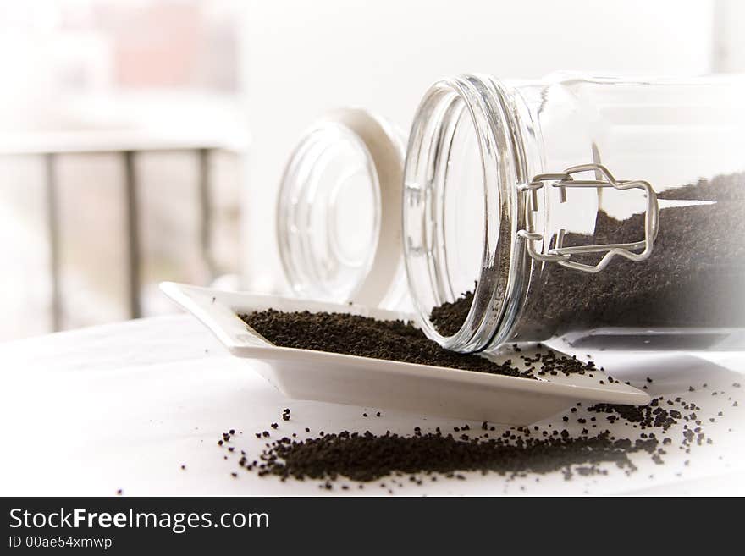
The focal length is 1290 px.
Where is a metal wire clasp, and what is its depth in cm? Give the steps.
Position in the image: (607, 249)
Endpoints: (527, 211), (656, 227)
Size in the image = sqrt((656 - 527)^2 + (227 - 211)^2) = 130 px
Real size ≈ 4.5 cm
Distance from the camera = focal length * real size / size in the image = 1290 * 4.5 / 130 = 44.7 cm
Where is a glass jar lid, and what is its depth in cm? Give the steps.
Position in the image: (343, 210)
Endpoints: (334, 301), (351, 108)
Size in the image = sqrt((351 - 334)^2 + (301 - 108)^2) = 194 px
Real size ≈ 10.2 cm
Distance from the camera = focal length * real size / size in the image = 1290 * 10.2 / 194 = 67.8 cm
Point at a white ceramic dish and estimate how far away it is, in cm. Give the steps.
Position in the image: (388, 373)
Endpoints: (161, 289), (648, 400)
Size in the image = sqrt((648 - 161)^2 + (400 - 289)^2) = 499 px
Real size ≈ 17.1 cm
Distance from the camera = focal length * real size / size in the image = 1290 * 17.1 / 499 = 44.2 cm
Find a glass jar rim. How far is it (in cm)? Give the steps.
Position in the image: (497, 207)
Endpoints: (469, 75), (471, 349)
Size in the image = sqrt((471 - 469)^2 + (349 - 75)^2) = 274 px
Real size ≈ 10.0 cm
Distance from the camera = focal length * real size / size in the image = 1290 * 10.0 / 274 = 47.1 cm
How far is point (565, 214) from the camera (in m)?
0.463
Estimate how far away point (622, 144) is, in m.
0.480
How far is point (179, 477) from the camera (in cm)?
40.3
